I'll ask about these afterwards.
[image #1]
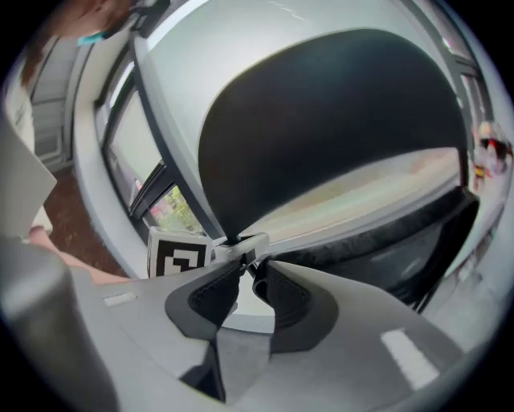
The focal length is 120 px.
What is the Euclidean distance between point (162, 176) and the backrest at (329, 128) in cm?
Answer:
Approx. 69.5 centimeters.
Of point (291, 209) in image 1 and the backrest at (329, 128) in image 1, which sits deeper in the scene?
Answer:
Point (291, 209) in image 1.
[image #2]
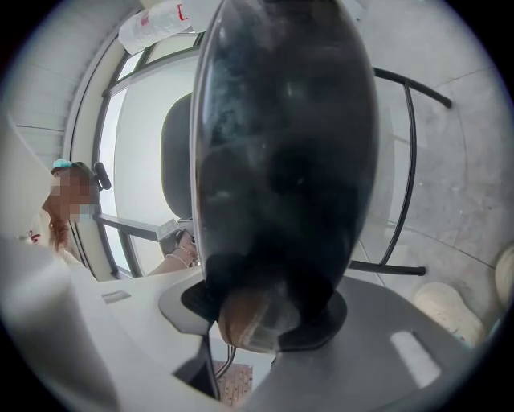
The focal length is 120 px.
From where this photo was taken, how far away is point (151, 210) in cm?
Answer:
Approx. 86.6 centimeters.
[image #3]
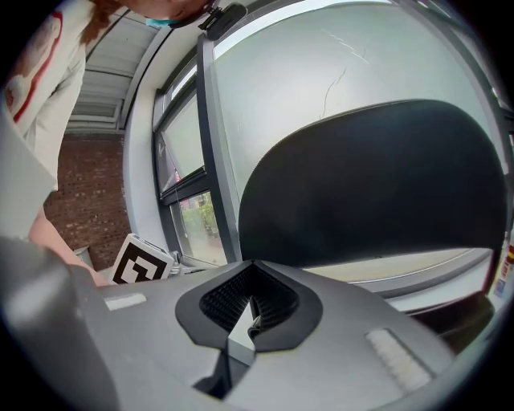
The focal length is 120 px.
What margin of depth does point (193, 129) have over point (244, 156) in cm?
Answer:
Approx. 18.6 centimeters.
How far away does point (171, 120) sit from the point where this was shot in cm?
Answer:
Approx. 89.0 centimeters.
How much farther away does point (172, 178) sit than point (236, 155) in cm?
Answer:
Approx. 48.4 centimeters.
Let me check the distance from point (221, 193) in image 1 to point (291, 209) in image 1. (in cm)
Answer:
Approx. 43.6 centimeters.
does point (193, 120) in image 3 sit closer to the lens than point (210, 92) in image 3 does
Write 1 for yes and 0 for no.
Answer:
0
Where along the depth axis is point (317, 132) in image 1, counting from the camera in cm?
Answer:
Approx. 11.3 centimeters.
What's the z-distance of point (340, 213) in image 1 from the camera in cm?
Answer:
Approx. 48.7 centimeters.
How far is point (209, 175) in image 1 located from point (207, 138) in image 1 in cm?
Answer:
Approx. 5.2 centimeters.
